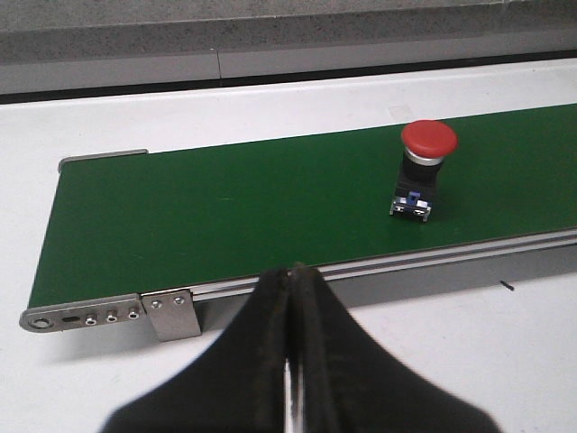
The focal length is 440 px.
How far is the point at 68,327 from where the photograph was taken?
1.042 feet

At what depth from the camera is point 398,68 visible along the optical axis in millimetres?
635

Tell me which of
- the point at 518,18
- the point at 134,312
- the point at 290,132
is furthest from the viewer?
the point at 518,18

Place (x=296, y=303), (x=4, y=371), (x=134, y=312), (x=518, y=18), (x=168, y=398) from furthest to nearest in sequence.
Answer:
(x=518, y=18)
(x=4, y=371)
(x=134, y=312)
(x=296, y=303)
(x=168, y=398)

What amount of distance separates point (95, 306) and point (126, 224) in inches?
2.89

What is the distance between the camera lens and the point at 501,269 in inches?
16.21

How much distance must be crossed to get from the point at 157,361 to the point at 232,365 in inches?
12.30

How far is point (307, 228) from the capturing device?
35.3 cm

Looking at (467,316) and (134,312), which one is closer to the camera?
(134,312)

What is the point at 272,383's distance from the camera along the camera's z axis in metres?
0.069

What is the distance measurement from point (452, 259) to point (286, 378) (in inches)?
11.33

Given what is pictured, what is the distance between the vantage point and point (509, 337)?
0.366 m

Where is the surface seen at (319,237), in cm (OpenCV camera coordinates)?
(2.4, 3.2, 34.6)

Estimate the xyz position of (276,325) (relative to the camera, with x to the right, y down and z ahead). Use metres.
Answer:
(-0.003, 0.025, 0.087)

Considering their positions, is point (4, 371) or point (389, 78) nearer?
point (4, 371)

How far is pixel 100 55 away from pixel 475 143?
44.8 centimetres

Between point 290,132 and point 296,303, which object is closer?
point 296,303

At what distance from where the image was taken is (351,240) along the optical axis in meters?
0.344

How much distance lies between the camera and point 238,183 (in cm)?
38.7

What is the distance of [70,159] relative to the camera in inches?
15.96

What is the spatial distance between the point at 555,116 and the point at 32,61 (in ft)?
1.965

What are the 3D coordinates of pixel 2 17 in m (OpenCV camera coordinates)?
(-0.340, -0.212, 0.527)

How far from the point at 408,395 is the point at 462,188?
1.139 feet
